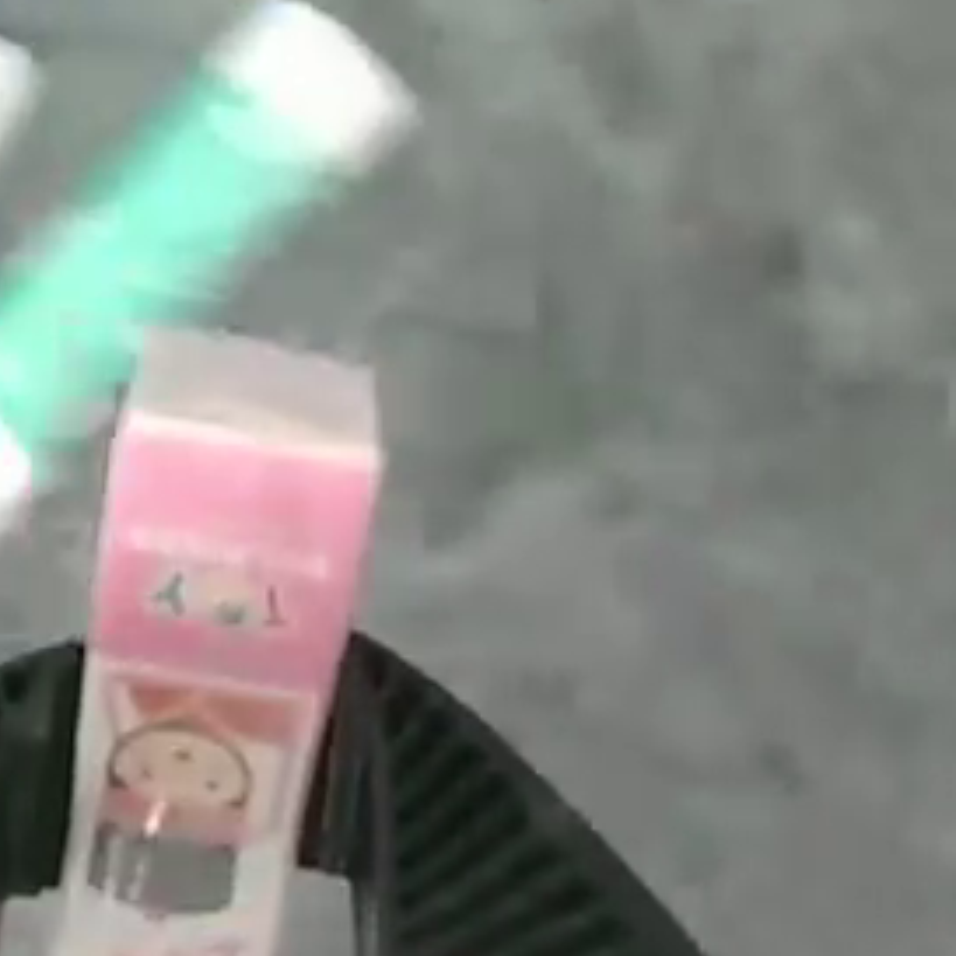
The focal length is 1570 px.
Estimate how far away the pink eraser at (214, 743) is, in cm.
11.9
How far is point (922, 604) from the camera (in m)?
0.209
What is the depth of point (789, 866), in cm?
21.1
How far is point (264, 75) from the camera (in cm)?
18.8
